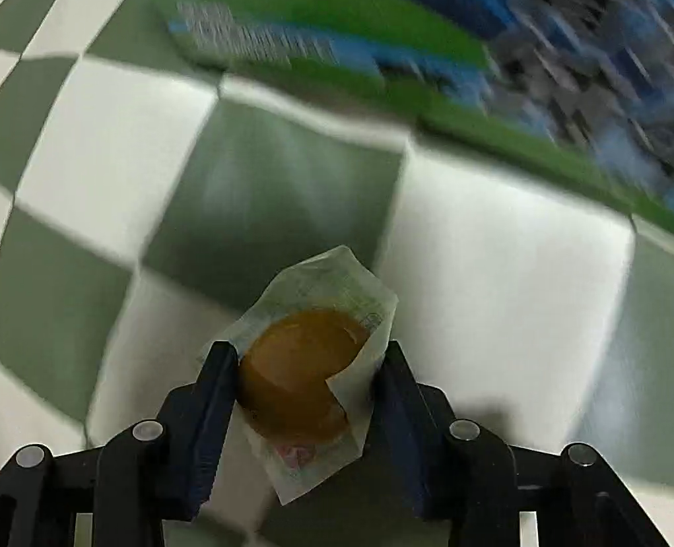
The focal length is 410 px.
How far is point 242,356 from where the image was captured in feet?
0.341

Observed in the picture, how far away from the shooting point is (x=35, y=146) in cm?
13.7

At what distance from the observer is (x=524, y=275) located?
126 millimetres

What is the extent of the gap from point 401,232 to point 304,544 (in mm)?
111

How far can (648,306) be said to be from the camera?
122 mm

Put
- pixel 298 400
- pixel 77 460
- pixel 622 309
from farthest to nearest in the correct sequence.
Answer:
pixel 622 309 → pixel 298 400 → pixel 77 460

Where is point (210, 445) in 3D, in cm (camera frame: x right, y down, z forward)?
(-2.5, 3.6, 7.6)

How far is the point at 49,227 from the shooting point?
0.134 metres

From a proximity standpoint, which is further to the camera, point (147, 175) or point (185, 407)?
point (147, 175)

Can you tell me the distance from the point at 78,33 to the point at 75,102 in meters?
0.045

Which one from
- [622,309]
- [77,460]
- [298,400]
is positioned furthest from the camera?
[622,309]

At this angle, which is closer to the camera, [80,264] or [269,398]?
[269,398]

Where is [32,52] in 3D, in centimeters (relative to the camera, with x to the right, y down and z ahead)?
(-15.6, -11.2, 14.3)

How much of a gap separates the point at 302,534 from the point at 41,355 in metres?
0.119

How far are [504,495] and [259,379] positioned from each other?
0.206ft

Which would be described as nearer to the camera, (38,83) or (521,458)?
(521,458)

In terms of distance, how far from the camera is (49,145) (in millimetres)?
137

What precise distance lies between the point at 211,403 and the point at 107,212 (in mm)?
93

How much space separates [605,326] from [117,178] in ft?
0.613

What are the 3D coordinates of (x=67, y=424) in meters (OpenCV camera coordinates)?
(-0.102, 0.061, 0.125)

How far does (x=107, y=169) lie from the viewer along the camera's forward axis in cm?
13.6

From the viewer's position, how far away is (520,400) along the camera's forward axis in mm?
120

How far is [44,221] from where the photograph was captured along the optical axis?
135mm
